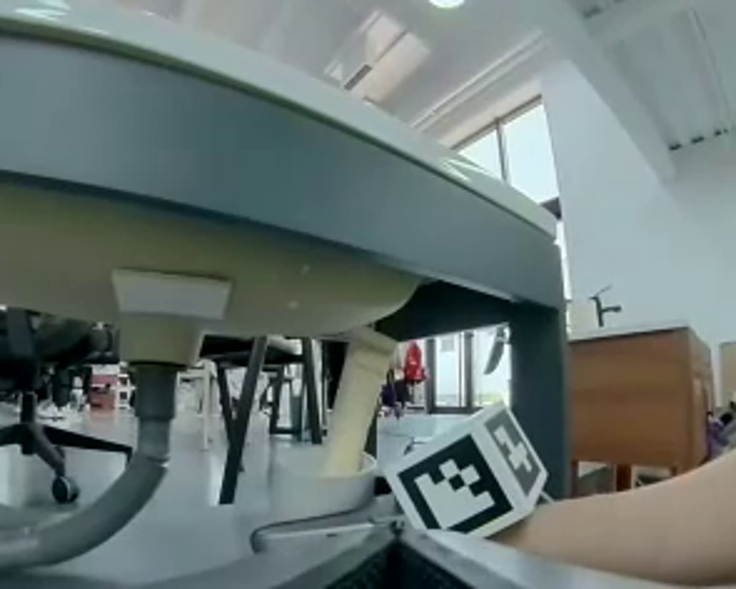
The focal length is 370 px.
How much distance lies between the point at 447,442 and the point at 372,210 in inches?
5.96

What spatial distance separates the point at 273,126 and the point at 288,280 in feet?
0.402

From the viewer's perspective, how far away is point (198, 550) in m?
0.317

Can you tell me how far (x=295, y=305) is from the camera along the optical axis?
329mm

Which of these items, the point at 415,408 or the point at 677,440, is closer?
the point at 677,440

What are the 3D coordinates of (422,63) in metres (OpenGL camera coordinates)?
(0.796, 3.604, -5.460)

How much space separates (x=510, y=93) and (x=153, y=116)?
5.851 metres

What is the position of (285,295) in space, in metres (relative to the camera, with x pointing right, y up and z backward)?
(-0.069, 0.000, -0.313)

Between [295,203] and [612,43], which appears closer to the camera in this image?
[295,203]

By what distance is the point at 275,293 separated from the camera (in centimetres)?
30.6

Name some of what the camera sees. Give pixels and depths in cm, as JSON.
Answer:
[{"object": "grey drain pipe", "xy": [73, 522], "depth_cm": 23.7}]

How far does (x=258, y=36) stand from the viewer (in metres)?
5.250

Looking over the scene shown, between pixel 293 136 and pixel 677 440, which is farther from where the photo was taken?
pixel 677 440

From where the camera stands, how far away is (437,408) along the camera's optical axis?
5.516m

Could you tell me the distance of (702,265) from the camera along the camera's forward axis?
8.755 feet

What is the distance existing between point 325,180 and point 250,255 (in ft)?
0.260

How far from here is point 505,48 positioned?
4.820m

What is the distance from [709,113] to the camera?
2417 millimetres
